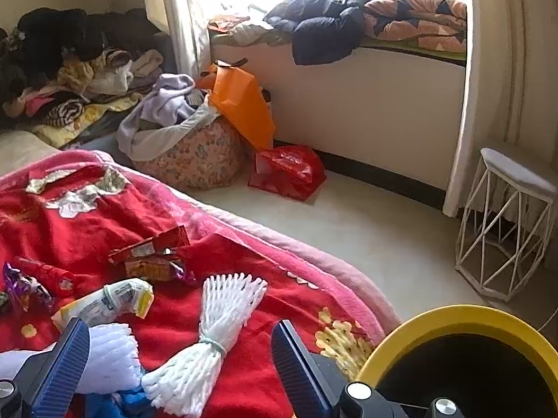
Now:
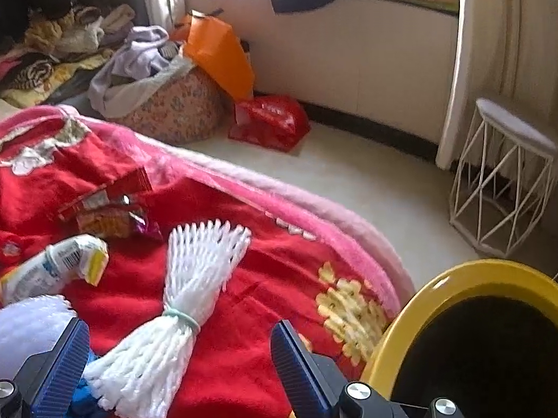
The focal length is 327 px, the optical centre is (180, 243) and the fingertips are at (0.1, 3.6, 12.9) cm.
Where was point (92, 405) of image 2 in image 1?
[145, 405]
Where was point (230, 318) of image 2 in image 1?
[248, 347]
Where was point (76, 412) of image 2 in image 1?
[129, 411]
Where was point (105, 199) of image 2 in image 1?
[151, 250]
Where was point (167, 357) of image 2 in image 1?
[203, 371]
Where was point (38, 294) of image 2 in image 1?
[96, 322]
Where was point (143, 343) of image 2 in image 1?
[186, 360]
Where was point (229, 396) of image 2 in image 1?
[246, 403]
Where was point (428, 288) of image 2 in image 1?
[403, 328]
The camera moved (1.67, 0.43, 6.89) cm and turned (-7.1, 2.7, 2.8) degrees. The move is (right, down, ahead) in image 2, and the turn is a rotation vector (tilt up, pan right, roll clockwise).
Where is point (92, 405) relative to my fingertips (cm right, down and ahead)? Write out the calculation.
In image 1: (145, 405)
Lens distortion: too large to triangulate
Depth by eye ≈ 16.0 cm
Right of the camera ≈ -4.9 cm
Down from the camera ≈ 9.0 cm
Offset = (right, down, depth) - fingertips = (-4.9, 9.0, 16.0) - (0.1, 3.6, 12.9) = (-5.0, 5.4, 3.1) cm
Would the fingertips close on that exact spot? no
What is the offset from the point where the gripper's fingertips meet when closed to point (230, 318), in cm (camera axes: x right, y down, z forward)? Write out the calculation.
In image 1: (248, 347)
Lens distortion: too large to triangulate
Depth by eye ≈ 20.9 cm
Right of the camera ≈ 3.3 cm
Down from the camera ≈ 5.0 cm
Offset = (right, down, depth) - fingertips = (3.3, 5.0, 20.9) - (0.1, 3.6, 12.9) = (3.2, 1.4, 8.0) cm
Would the fingertips close on that exact spot? no
